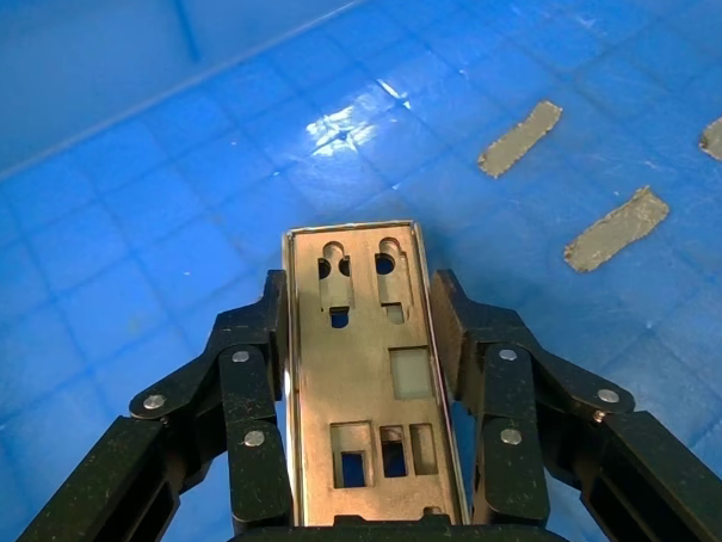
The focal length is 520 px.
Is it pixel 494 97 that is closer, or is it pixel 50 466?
pixel 50 466

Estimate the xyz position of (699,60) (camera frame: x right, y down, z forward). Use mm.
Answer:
(152, -95, 244)

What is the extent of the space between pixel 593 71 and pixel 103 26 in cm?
20.7

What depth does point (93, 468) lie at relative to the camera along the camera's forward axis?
87 millimetres

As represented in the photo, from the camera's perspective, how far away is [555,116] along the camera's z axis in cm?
22.7

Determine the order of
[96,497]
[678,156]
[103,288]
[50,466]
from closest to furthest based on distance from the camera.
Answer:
[96,497], [50,466], [103,288], [678,156]

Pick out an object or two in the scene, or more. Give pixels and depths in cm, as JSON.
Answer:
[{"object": "tray floor", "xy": [56, 279], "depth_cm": 18.5}]

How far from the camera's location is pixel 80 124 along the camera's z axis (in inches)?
8.25

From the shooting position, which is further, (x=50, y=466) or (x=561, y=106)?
(x=561, y=106)

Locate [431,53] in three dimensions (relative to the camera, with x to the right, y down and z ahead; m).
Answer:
(0.032, -0.101, 0.244)

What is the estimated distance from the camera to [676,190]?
211 millimetres

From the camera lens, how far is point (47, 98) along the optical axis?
0.632 ft

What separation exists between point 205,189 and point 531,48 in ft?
0.536

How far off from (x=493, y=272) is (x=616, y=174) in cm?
7.0

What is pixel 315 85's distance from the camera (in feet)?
0.760

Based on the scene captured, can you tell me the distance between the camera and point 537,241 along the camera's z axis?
0.199 metres

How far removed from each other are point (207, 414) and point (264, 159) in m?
0.129

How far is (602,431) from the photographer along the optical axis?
10.2 cm
